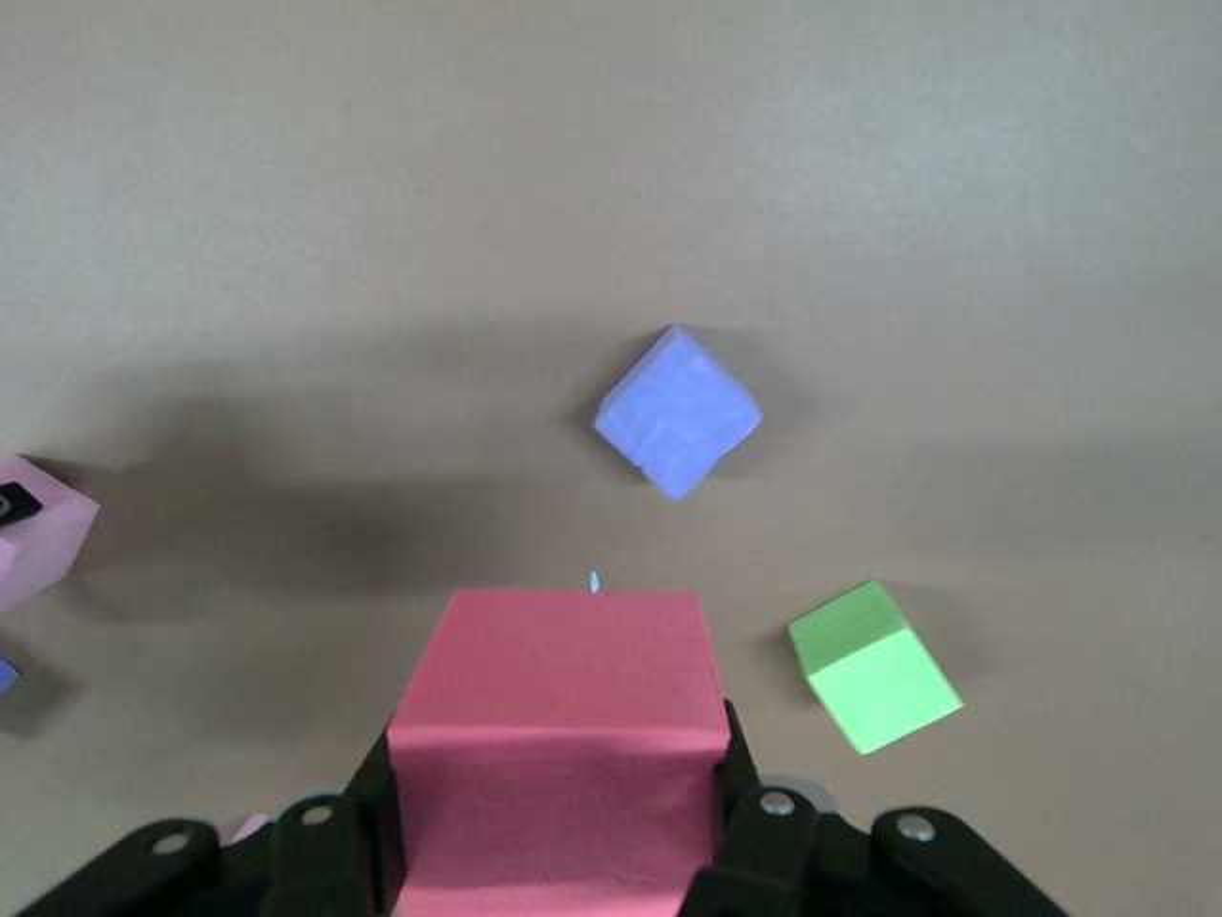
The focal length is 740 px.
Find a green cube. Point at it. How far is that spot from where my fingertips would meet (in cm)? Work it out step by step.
Where the fingertips would meet: at (566, 730), depth ≈ 16.4 cm
Green cube: at (867, 667), depth ≈ 38.6 cm
Ahead = object depth - fingertip depth = 38.6 - 16.4 = 22.2 cm
Right of the fingertips ≈ 14.3 cm
Down from the fingertips ≈ 4.8 cm
Straight-line distance = √(ahead² + right² + down²) = √(22.2² + 14.3² + 4.8²) = 26.8 cm
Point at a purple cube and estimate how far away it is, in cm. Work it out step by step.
Pixel: (676, 411)
Edge pixels: (632, 461), (722, 367)
Apparent size = √((722 - 632)² + (461 - 367)²) = 130 px
Physical size ≈ 6.3 cm
Depth = focal length × physical size / apparent size = 740 × 6.3 / 130 = 35.9 cm
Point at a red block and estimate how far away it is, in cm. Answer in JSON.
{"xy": [558, 730], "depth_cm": 12.1}
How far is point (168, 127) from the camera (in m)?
0.387
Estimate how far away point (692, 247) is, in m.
0.388
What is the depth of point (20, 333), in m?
0.424
